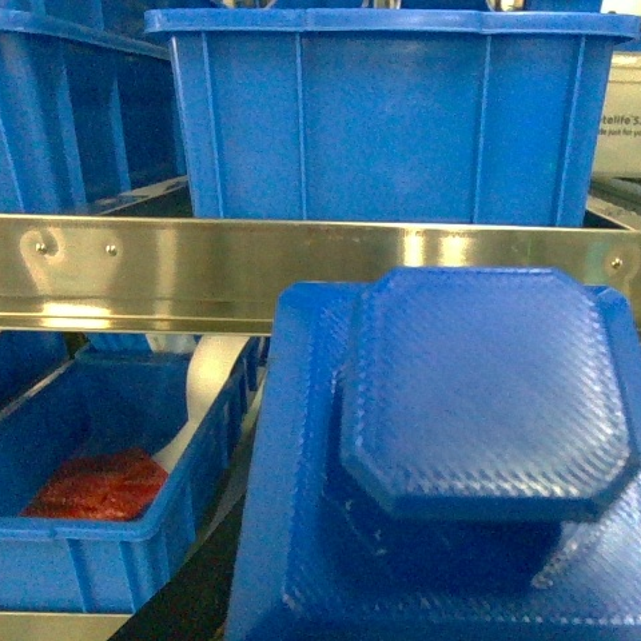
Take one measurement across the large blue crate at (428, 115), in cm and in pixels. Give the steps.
Actual size ~ 31.3 cm
Edge pixels: (181, 110), (599, 120)
Size in the image = sqrt((599 - 181)**2 + (120 - 110)**2) = 418 px
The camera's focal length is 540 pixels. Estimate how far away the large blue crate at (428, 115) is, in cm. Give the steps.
Distance from the camera = focal length * actual size / size in the image = 540 * 31.3 / 418 = 40.4 cm
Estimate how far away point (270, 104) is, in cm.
39.7
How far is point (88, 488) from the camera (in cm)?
91.1
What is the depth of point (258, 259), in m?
0.39
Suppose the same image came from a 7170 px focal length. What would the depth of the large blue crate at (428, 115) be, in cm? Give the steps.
Distance from the camera = focal length * actual size / size in the image = 7170 * 31.3 / 418 = 536.9 cm
